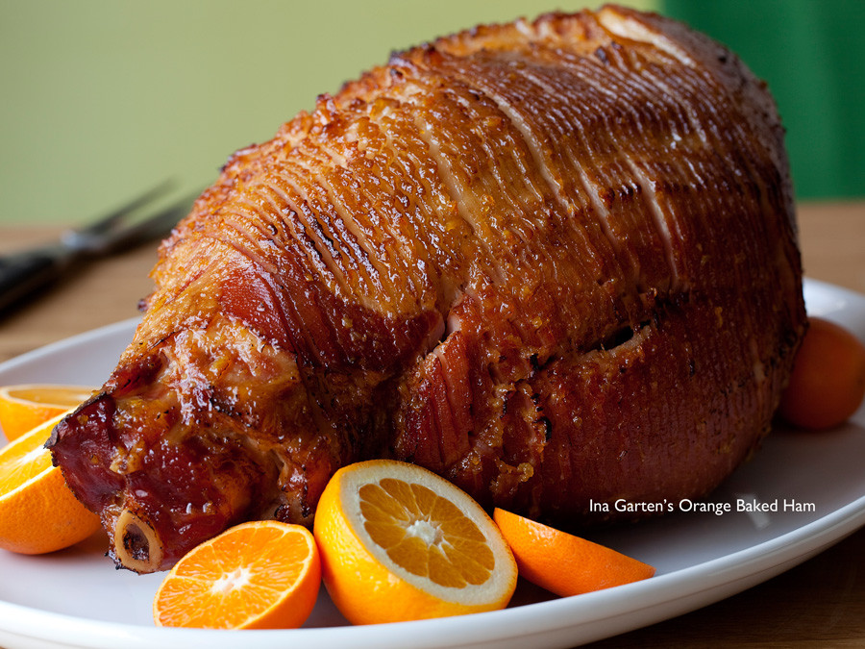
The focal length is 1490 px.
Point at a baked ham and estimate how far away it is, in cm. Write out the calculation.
Pixel: (464, 289)
Edges: (49, 445), (787, 168)
Size in pixels = sqrt((787 - 49)**2 + (445 - 168)**2) = 788 px
Physical size ~ 28.0 cm
Depth = focal length * physical size / size in pixels = 1490 * 28.0 / 788 = 52.9 cm
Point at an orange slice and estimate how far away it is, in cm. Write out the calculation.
Pixel: (408, 546)
Edges: (316, 511), (514, 586)
Size in pixels = sqrt((514 - 316)**2 + (586 - 511)**2) = 212 px
Physical size ~ 6.8 cm
Depth = focal length * physical size / size in pixels = 1490 * 6.8 / 212 = 47.8 cm
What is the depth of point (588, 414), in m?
0.528
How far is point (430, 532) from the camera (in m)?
0.482
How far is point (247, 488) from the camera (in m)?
0.499
